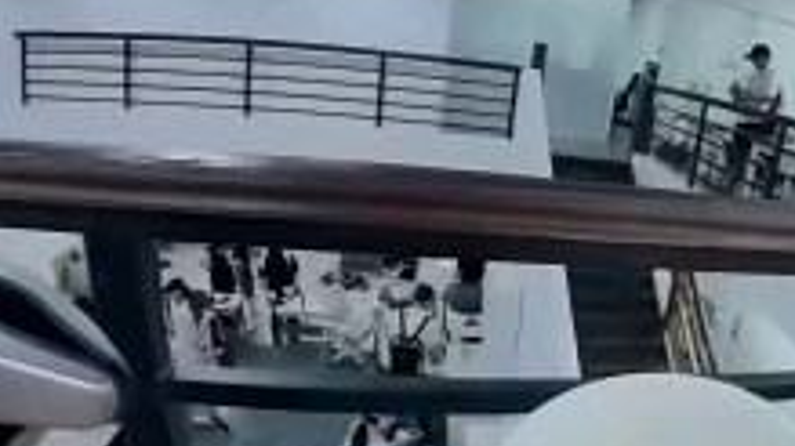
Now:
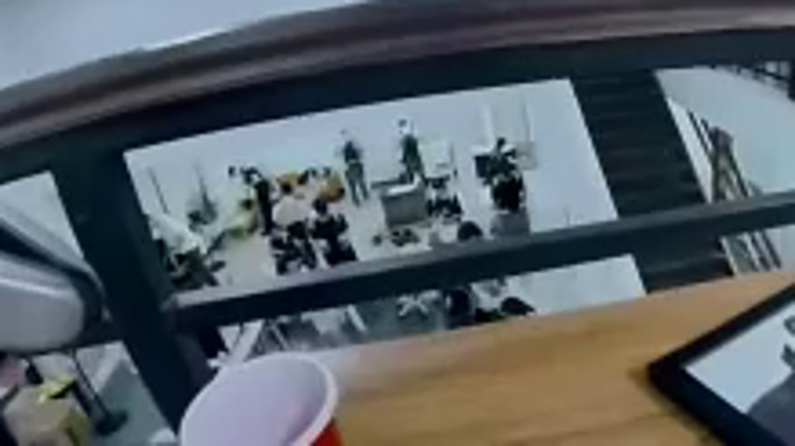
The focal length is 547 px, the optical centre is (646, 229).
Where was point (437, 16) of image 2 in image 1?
[467, 195]
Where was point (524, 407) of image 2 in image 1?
out of view
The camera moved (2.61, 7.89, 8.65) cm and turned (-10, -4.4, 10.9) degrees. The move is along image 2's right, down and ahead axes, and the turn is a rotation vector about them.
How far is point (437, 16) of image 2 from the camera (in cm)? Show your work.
Same point in image 1: (467, 195)
Lens distortion: too large to triangulate
Depth: about 39.3 cm
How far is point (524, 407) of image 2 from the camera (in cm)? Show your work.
Same point in image 1: out of view, so can't triangulate
Depth: about 32.1 cm
